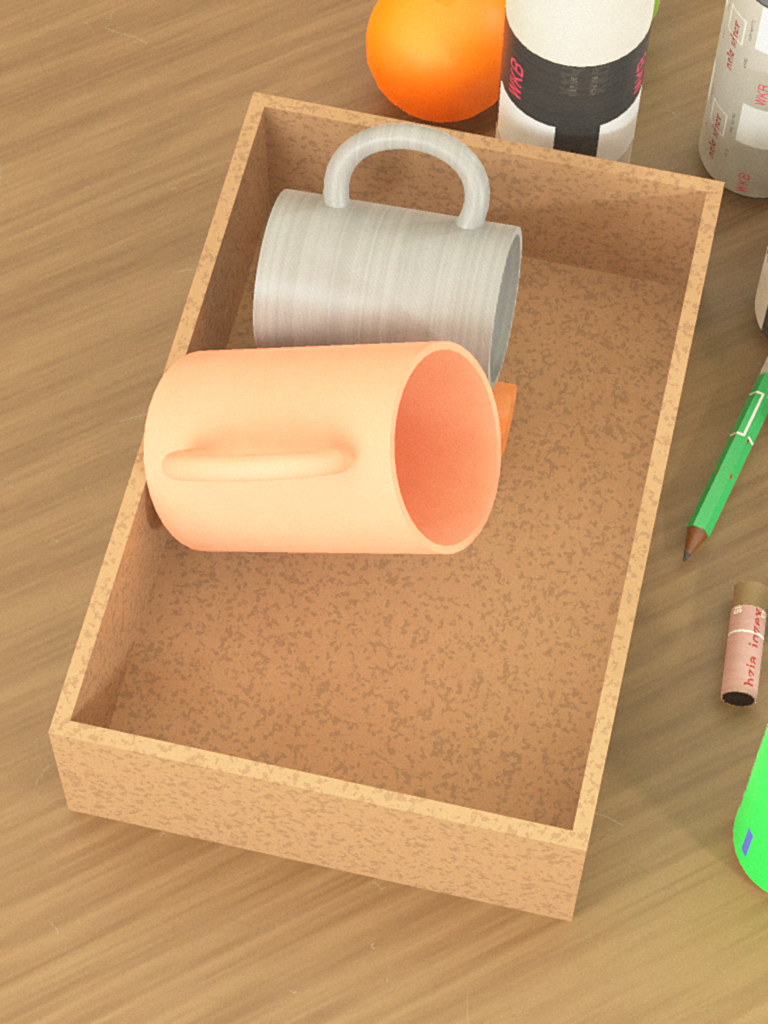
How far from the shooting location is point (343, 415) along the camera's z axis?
0.941 metres

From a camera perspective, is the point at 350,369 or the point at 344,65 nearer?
the point at 350,369

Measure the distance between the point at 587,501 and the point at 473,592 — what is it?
0.064m

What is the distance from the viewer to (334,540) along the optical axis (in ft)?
3.169

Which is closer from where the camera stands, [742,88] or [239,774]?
[239,774]

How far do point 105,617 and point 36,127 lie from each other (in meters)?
0.294

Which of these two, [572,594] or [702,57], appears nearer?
[572,594]

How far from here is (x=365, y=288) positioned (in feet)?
3.269

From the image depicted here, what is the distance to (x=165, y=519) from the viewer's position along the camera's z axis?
3.271ft

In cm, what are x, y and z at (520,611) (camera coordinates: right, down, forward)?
(5.5, 4.0, 104.5)

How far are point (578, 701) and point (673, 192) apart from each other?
0.215m

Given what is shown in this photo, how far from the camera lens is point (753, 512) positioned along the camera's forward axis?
3.514 feet

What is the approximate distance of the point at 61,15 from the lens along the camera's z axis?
1.193 m

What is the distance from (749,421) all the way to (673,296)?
2.86 inches

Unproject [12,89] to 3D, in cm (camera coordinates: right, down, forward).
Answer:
(-16.9, -19.2, 117.2)

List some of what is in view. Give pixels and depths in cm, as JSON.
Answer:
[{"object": "mug", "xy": [325, 449], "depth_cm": 92.6}]

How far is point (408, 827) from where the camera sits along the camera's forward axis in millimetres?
939

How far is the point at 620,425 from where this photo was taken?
1.087 metres
